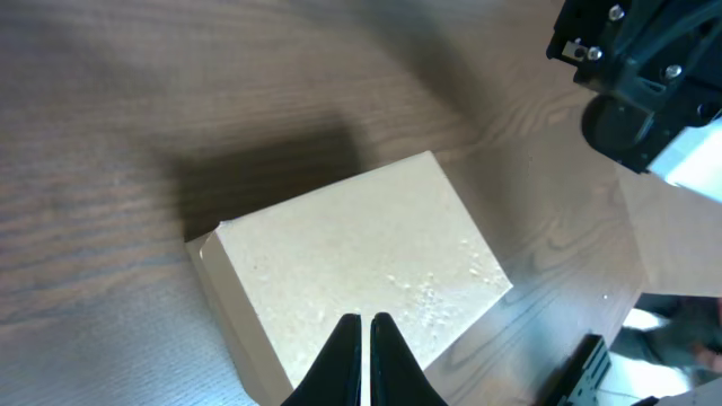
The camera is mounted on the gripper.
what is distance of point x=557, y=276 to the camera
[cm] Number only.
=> 63.3
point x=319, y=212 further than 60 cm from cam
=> No.
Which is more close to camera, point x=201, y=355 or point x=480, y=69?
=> point x=201, y=355
